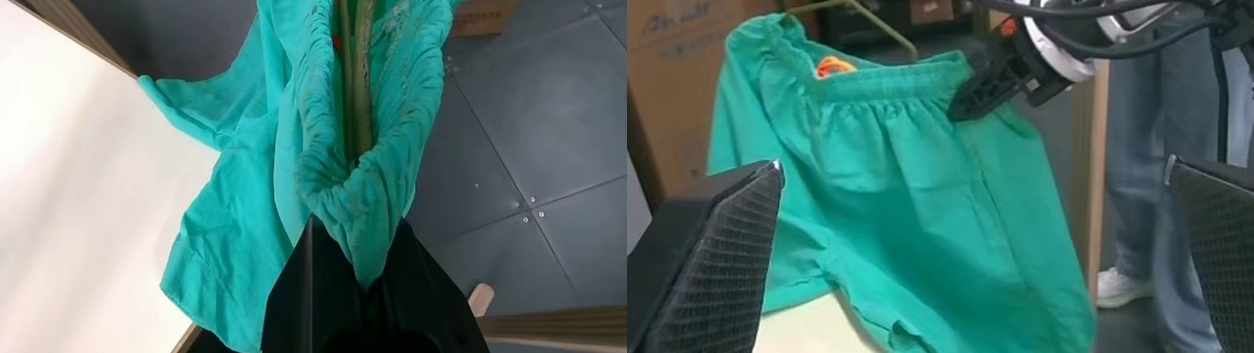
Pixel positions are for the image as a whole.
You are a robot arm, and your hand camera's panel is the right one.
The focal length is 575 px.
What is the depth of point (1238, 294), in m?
0.084
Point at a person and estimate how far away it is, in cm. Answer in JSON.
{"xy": [1179, 137], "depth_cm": 103.4}
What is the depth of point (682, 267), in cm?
6.7
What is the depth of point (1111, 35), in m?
0.333
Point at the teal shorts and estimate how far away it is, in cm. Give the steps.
Position in the image: (919, 195)
Endpoints: (715, 104), (1087, 298)
Size in the image = √((1087 - 715)² + (298 - 104)²) = 420 px
Actual size ≈ 33.4 cm
Distance = focal length · actual size / size in the image = 575 · 33.4 / 420 = 45.7 cm
